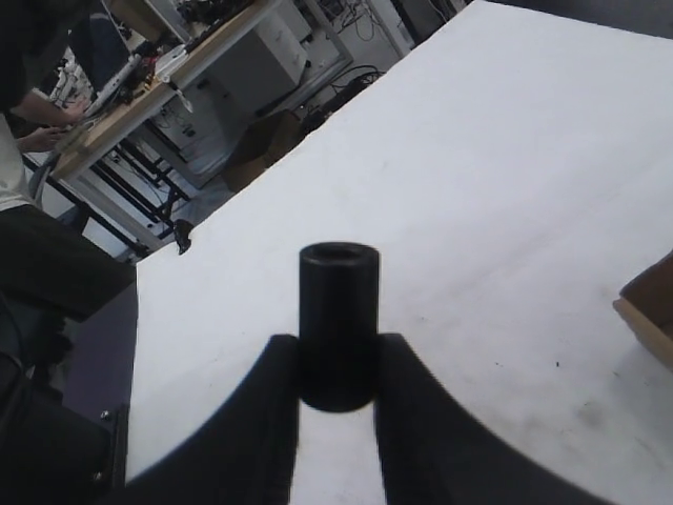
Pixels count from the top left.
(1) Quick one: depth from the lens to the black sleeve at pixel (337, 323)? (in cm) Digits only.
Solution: 10.5
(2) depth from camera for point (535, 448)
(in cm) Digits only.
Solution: 27.1
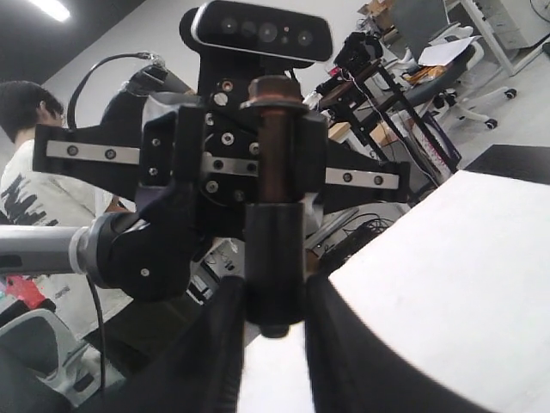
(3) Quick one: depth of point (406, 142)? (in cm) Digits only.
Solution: 234.7
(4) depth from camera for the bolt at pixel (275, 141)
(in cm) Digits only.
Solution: 10.9
